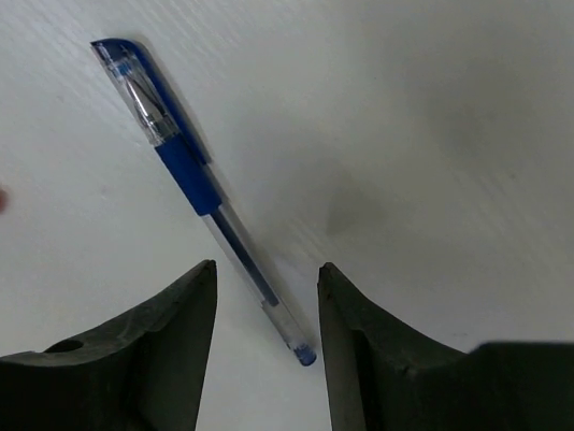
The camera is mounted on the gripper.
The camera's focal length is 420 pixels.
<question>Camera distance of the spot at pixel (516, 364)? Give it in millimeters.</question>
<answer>It's 33 millimeters away.</answer>
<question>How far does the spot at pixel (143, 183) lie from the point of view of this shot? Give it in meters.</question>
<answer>Roughly 0.157 meters from the viewpoint.</answer>
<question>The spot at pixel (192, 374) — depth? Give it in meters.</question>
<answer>About 0.111 meters.</answer>
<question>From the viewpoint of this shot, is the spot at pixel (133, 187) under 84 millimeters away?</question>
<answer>no</answer>
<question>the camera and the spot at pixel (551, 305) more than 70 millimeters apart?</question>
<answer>yes</answer>
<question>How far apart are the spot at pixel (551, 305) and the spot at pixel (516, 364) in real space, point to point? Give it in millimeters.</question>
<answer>roughly 157 millimeters</answer>
